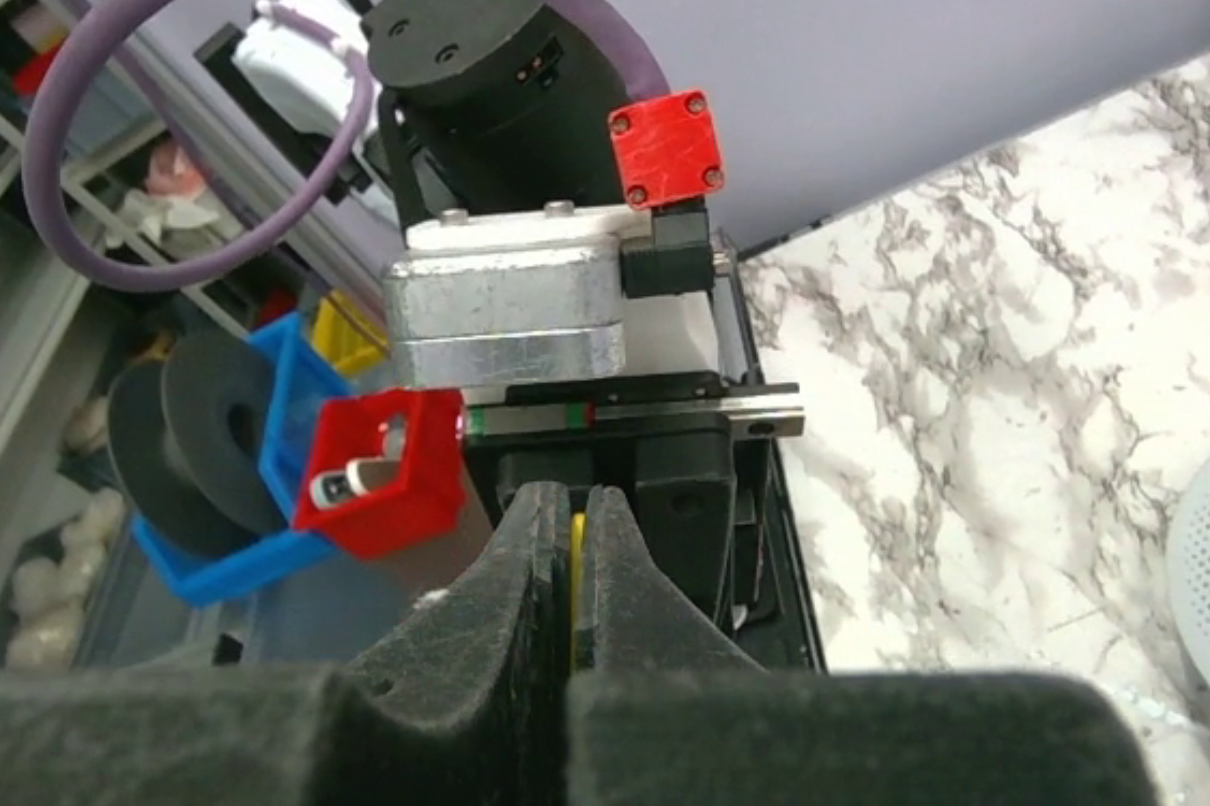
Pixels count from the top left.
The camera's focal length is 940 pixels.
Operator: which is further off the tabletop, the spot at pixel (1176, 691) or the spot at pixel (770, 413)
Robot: The spot at pixel (770, 413).
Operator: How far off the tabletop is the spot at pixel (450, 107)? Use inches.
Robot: 16.8 inches.
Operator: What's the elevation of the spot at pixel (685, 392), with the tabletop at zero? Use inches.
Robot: 14.4 inches.
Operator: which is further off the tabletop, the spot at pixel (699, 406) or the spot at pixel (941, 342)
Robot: The spot at pixel (699, 406).
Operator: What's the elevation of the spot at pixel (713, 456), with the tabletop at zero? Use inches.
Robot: 14.2 inches.
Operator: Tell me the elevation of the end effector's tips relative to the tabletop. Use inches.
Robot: 15.9 inches.
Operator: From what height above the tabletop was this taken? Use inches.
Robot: 19.9 inches.
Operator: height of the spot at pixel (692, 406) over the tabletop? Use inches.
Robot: 14.4 inches.
